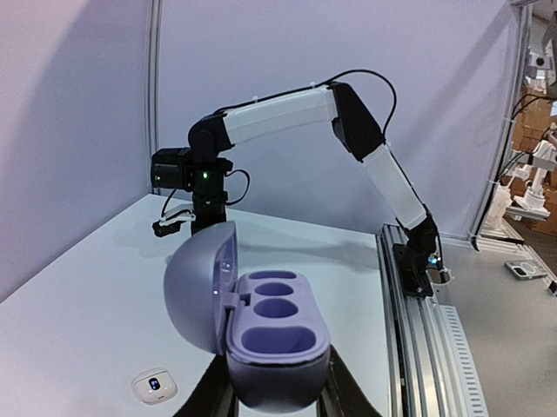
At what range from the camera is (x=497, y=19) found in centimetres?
52.6

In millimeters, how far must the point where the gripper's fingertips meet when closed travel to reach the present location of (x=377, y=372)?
388

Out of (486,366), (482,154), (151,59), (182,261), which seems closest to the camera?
(182,261)

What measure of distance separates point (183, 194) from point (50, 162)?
43.7 centimetres

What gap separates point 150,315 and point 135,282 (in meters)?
0.098

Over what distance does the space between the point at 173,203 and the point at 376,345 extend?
677mm

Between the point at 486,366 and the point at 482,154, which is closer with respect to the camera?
the point at 486,366

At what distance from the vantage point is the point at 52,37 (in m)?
0.411

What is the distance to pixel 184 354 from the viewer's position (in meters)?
0.392

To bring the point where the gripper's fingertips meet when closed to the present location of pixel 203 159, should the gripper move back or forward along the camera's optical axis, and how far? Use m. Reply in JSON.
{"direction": "forward", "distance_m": 0.367}

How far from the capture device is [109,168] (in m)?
0.700

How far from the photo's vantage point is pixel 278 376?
0.062m

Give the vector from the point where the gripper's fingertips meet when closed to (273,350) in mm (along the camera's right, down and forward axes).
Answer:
(-1, -14, -21)

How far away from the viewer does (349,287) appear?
0.573m

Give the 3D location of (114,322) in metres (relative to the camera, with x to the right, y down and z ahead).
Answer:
(-0.272, 0.200, 0.421)

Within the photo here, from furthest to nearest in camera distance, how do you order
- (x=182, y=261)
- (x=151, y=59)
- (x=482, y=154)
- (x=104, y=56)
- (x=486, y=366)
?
(x=151, y=59), (x=482, y=154), (x=104, y=56), (x=486, y=366), (x=182, y=261)

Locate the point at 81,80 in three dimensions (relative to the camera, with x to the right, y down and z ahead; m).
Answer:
(-0.440, -0.280, 0.530)

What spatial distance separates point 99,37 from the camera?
54.1 cm

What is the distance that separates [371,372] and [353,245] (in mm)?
376

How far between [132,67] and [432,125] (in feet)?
2.720

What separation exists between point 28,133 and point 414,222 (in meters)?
0.783

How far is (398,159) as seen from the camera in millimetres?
750

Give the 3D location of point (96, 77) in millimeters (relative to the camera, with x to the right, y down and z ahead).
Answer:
(-431, -303, 576)

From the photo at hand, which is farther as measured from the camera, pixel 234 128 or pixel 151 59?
pixel 151 59

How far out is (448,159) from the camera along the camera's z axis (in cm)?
71.4

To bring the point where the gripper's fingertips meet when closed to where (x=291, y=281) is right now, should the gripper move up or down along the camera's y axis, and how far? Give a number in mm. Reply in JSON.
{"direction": "up", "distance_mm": 27}

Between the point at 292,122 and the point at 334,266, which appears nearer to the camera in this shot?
the point at 292,122
